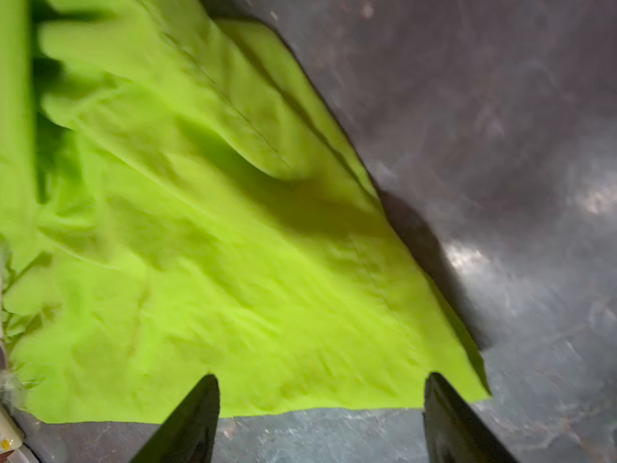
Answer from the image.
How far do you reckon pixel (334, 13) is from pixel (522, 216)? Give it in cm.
10

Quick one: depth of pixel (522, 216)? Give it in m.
0.12

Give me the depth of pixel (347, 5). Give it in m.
0.12

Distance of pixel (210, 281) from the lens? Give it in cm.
19

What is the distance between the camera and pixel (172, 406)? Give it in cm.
25

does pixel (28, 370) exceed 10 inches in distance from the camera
Yes.

